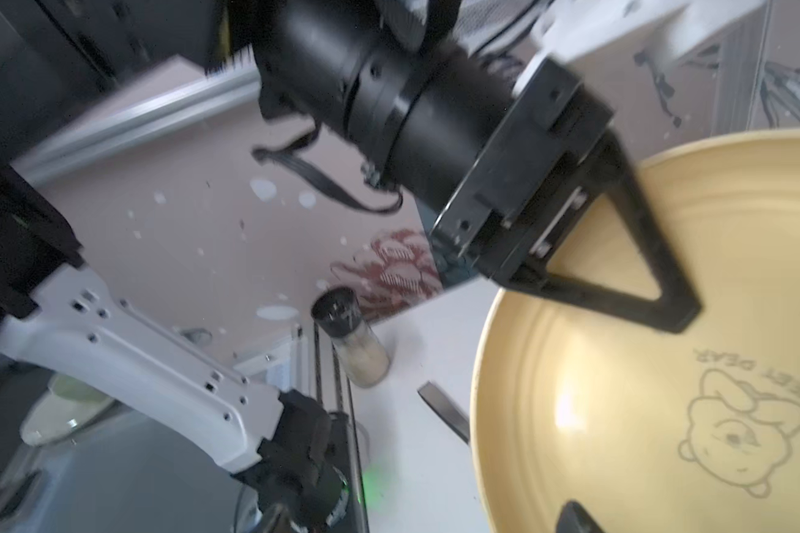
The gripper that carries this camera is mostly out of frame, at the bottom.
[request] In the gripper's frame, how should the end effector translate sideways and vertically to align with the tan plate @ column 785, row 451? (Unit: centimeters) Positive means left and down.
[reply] (-13.2, 3.0)
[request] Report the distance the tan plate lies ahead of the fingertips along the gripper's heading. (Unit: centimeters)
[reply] 4.5
